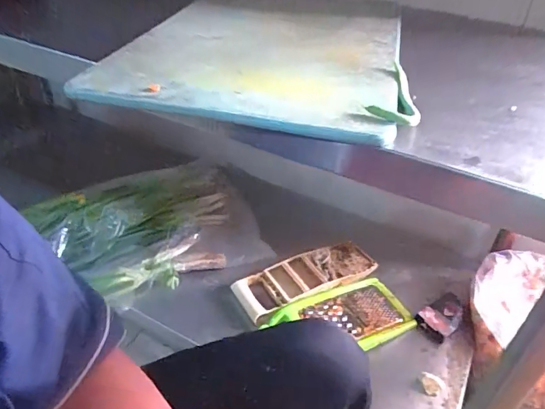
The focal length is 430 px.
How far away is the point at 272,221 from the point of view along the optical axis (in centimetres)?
124.4

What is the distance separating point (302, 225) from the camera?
119.3 cm

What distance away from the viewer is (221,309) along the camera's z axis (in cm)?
77.2

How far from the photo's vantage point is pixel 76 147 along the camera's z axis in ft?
4.569

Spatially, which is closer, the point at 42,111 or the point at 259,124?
the point at 259,124

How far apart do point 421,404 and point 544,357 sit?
0.315 m

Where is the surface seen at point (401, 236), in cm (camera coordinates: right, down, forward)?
(29.9, 7.4, 100.1)

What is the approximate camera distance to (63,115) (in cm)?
137.3

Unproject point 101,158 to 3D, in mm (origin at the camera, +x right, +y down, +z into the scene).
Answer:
(-536, -144, 1373)

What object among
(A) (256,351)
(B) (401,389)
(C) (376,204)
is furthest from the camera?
(C) (376,204)

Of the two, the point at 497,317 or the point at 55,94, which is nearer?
the point at 497,317

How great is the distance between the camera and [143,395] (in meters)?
0.358

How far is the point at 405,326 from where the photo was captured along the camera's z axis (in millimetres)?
744

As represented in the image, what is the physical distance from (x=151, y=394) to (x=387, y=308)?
50.8 cm

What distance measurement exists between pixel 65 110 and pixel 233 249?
0.840 m

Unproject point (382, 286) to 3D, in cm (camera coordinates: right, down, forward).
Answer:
(20.6, 15.3, 80.5)

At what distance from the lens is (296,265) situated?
32.92 inches

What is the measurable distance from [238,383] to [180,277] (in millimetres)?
453

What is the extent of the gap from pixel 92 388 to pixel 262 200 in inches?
35.94

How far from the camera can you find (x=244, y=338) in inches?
17.19

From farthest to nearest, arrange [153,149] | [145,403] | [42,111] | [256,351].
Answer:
[42,111] > [153,149] > [256,351] > [145,403]

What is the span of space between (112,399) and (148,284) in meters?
0.489

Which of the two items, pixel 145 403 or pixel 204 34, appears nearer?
pixel 145 403
